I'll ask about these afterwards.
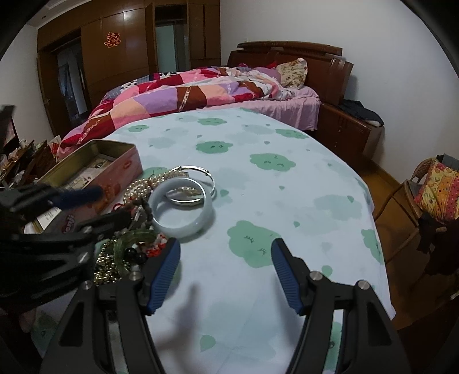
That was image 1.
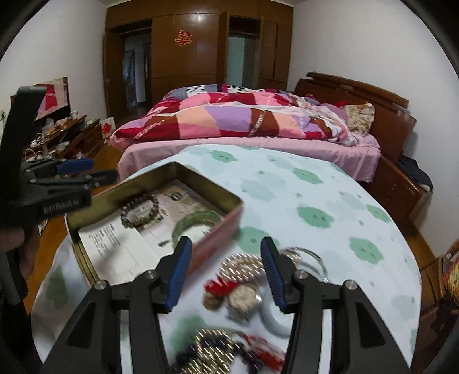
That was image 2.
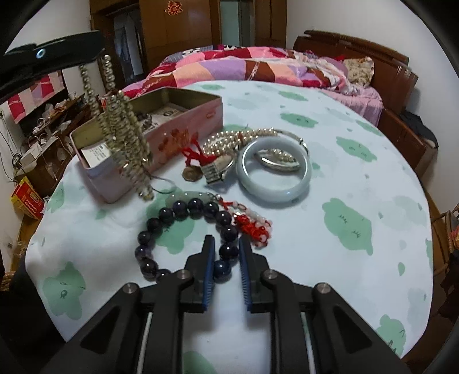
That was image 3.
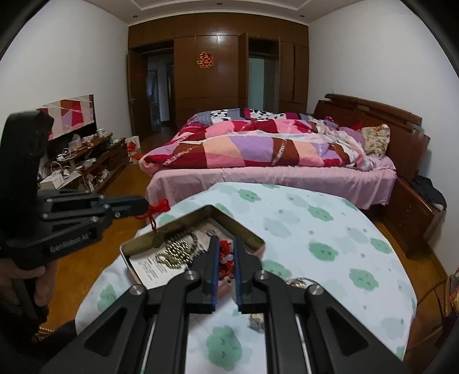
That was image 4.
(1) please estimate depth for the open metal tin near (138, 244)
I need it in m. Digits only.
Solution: 0.264
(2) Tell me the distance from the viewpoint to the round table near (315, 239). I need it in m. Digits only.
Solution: 0.324
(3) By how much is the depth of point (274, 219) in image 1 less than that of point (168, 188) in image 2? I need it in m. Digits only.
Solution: 0.106
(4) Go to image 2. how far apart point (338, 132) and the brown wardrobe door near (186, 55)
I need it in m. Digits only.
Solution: 2.803
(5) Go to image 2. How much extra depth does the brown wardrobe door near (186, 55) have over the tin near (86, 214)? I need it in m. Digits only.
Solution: 2.112
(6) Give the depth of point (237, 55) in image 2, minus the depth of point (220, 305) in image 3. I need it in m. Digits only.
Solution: 2.850
